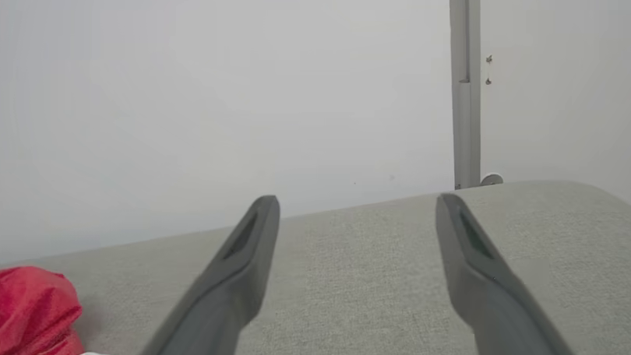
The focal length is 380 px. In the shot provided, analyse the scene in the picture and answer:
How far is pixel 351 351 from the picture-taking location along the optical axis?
0.286 m

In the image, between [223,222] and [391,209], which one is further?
[223,222]

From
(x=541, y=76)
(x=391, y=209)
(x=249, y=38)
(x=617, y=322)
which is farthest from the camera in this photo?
(x=541, y=76)

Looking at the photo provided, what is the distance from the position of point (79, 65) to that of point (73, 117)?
7.7cm

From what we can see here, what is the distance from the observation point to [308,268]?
1.237 ft

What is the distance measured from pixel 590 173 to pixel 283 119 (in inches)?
23.42

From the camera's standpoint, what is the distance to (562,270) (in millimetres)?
319

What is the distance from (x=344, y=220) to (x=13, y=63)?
1.646 ft

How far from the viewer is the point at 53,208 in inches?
24.89

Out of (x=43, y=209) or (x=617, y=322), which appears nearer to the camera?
(x=617, y=322)

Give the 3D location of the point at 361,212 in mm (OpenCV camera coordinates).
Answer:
(55, 42, 457)

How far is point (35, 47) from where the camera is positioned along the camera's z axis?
53.0 cm

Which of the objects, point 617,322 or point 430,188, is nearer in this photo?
point 617,322

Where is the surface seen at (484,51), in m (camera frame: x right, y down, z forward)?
(0.283, -0.209, 0.603)

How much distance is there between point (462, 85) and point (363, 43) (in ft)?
0.648

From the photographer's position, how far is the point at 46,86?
0.553m

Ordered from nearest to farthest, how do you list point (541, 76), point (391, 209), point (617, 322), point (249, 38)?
1. point (617, 322)
2. point (391, 209)
3. point (249, 38)
4. point (541, 76)

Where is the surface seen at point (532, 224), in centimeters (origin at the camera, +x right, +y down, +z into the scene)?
(22.4, 4.9, 38.4)

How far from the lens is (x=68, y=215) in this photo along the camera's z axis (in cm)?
63.9

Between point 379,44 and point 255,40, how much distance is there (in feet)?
0.582

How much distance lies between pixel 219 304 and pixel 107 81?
56.7 cm

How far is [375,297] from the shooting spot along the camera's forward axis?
1.072 feet

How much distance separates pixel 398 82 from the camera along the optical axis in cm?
56.3
